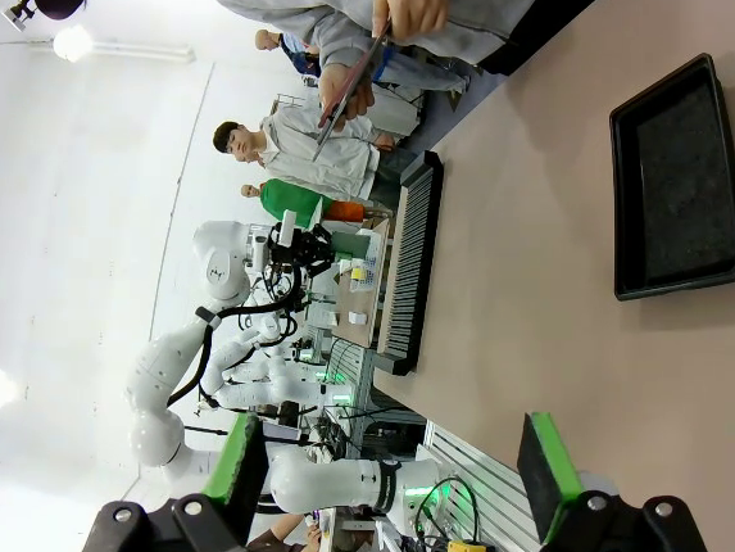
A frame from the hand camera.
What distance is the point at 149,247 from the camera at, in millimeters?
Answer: 5249
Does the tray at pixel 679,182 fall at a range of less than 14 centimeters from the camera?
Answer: No
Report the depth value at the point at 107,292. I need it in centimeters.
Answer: 499.5
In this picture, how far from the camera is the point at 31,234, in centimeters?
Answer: 450.1
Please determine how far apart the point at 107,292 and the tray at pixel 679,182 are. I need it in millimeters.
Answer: 5801
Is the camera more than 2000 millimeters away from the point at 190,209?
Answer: Yes
